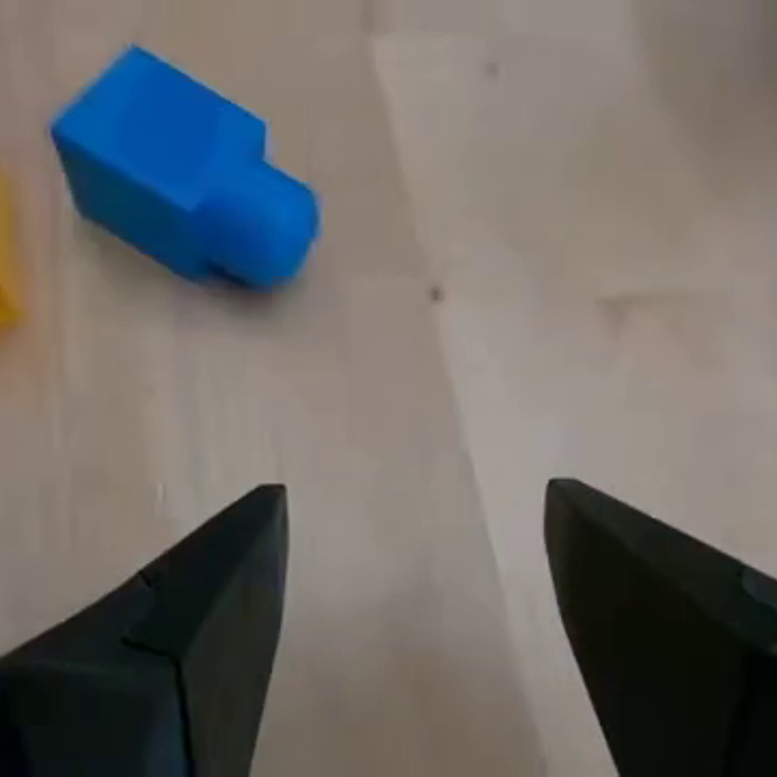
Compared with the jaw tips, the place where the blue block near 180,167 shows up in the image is higher.
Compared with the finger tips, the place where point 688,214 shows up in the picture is higher.
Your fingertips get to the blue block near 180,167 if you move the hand 4.7 cm to the left, 4.8 cm up and 6.5 cm forward.
